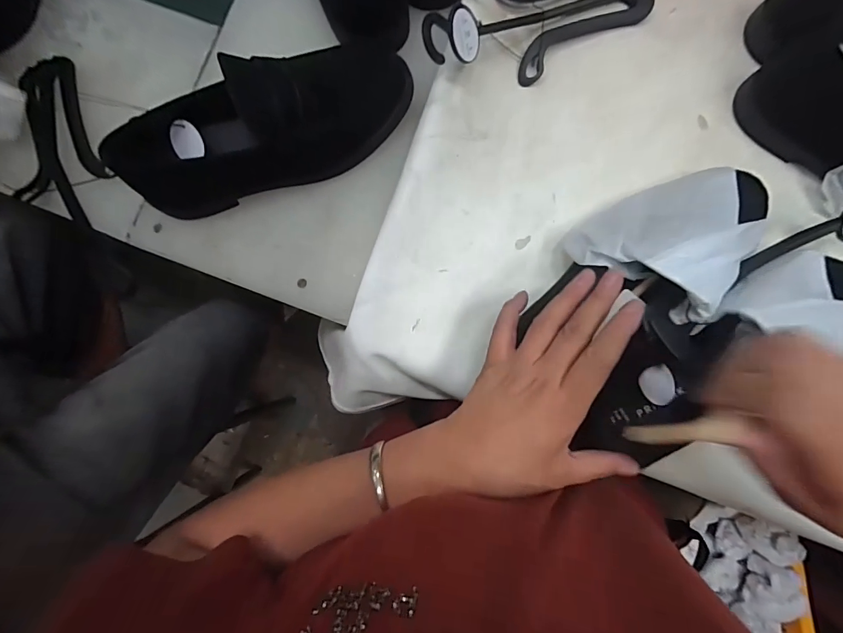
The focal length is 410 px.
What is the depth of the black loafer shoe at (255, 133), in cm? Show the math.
Edge pixels: (106, 165), (409, 69)
Real size across the view ≈ 28.6 cm
Apparent size = √((409 - 106)² + (165 - 69)²) = 318 px
Depth = focal length × real size / apparent size = 410 × 28.6 / 318 = 36.9 cm
